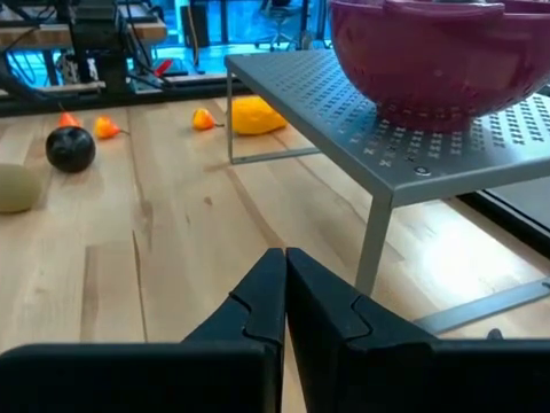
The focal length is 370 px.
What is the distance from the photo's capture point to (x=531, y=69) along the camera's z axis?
0.189 meters

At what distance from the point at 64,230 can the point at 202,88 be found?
44.8 centimetres

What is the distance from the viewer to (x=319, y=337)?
72mm

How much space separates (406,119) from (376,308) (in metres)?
0.198

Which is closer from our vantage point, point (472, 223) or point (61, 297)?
point (61, 297)

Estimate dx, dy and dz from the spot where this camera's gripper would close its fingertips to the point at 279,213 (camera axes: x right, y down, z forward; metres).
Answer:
(-0.001, -0.010, 0.291)

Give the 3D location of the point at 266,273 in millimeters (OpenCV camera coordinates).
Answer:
(-2, 15, 87)

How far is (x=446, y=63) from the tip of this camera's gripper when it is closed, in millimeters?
141

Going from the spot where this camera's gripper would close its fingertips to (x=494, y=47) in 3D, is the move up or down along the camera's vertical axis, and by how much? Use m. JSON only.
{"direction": "up", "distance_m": 0.091}

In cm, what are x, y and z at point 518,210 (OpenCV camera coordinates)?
(24.8, 0.4, 39.1)

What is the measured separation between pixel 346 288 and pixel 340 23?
0.187 meters

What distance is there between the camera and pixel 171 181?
44.8 cm

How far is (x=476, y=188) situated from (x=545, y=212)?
24.6 cm

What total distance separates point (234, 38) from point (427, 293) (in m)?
4.586

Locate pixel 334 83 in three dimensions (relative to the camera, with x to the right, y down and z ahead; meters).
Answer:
(0.053, -0.111, 0.339)

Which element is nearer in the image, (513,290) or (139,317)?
(139,317)

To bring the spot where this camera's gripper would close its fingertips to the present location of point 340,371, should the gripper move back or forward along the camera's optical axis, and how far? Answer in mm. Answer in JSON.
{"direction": "back", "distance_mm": 48}

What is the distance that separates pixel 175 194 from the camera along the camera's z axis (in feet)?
1.388

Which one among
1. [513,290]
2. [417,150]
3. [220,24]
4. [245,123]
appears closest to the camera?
[417,150]

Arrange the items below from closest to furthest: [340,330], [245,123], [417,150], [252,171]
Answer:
1. [340,330]
2. [417,150]
3. [252,171]
4. [245,123]

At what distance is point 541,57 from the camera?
0.185 metres

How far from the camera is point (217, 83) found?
0.757 metres

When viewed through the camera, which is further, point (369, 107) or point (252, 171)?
point (252, 171)

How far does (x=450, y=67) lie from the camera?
0.187 metres

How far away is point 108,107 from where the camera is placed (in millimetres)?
665

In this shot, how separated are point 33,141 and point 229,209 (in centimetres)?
34.7

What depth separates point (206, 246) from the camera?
35.0cm
